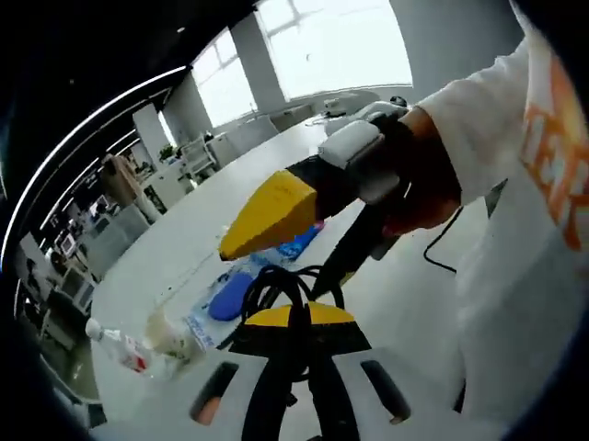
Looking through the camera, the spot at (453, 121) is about 9 cm away.
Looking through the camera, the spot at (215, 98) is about 320 cm away.
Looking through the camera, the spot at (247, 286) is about 32 cm away.
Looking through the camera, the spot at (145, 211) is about 203 cm away.
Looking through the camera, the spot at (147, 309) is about 35 cm away.
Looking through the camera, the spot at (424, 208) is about 12 cm away.
